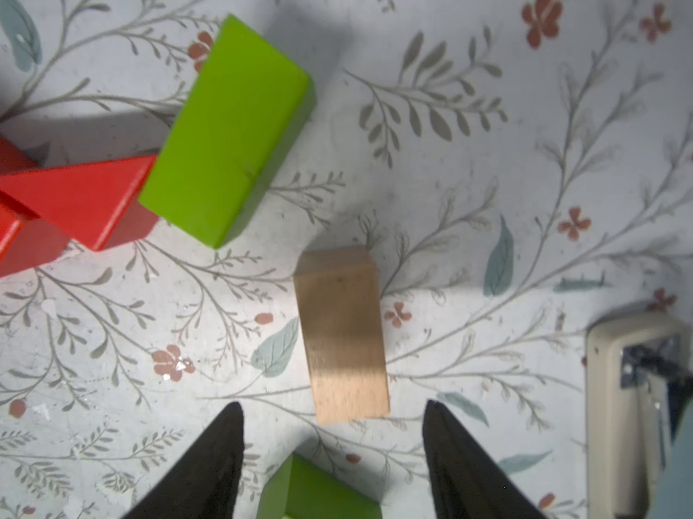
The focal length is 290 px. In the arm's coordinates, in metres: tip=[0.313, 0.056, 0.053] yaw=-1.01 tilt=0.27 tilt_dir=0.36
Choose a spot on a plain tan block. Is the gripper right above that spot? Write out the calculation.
Plain tan block: at (343, 334)
Spot straight below the gripper: (338, 385)
Error right in the image ~ 0.001 m
Error up in the image ~ 0.021 m
Image right, in the arm's axes = (cos(yaw), sin(yaw)) = (cos(-1.01), sin(-1.01)) = (0.532, -0.847)
Image up, in the arm's axes = (-sin(yaw), cos(yaw)) = (0.847, 0.532)
Move = error right * image right + error up * image up = 0.001 * (0.532, -0.847) + 0.021 * (0.847, 0.532) = (0.018, 0.010) m
New position = tip + move = (0.313, 0.056) + (0.018, 0.010) = (0.331, 0.066) m
Length of the move = sqrt(0.018**2 + 0.010**2) = 0.021 m
Lined up (within 0.02 m)? 0.021 >= 0.02, so no
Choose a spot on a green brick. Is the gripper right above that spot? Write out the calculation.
Green brick: at (228, 130)
Spot straight below the gripper: (338, 385)
Error right in the image ~ -0.035 m
Error up in the image ~ 0.086 m
Image right, in the arm's axes = (cos(yaw), sin(yaw)) = (cos(-1.01), sin(-1.01)) = (0.532, -0.847)
Image up, in the arm's axes = (-sin(yaw), cos(yaw)) = (0.847, 0.532)
Move = error right * image right + error up * image up = -0.035 * (0.532, -0.847) + 0.086 * (0.847, 0.532) = (0.054, 0.075) m
New position = tip + move = (0.313, 0.056) + (0.054, 0.075) = (0.367, 0.131) m
Length of the move = sqrt(0.054**2 + 0.075**2) = 0.092 m
Lined up (within 0.02 m)? 0.092 >= 0.02, so no
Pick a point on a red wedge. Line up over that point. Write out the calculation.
Red wedge: at (79, 197)
Spot straight below the gripper: (338, 385)
Error right in the image ~ -0.084 m
Error up in the image ~ 0.067 m
Image right, in the arm's axes = (cos(yaw), sin(yaw)) = (cos(-1.01), sin(-1.01)) = (0.532, -0.847)
Image up, in the arm's axes = (-sin(yaw), cos(yaw)) = (0.847, 0.532)
Move = error right * image right + error up * image up = -0.084 * (0.532, -0.847) + 0.067 * (0.847, 0.532) = (0.012, 0.107) m
New position = tip + move = (0.313, 0.056) + (0.012, 0.107) = (0.325, 0.163) m
Length of the move = sqrt(0.012**2 + 0.107**2) = 0.108 m
Lined up before the move (within 0.02 m)? 0.108 >= 0.02, so no
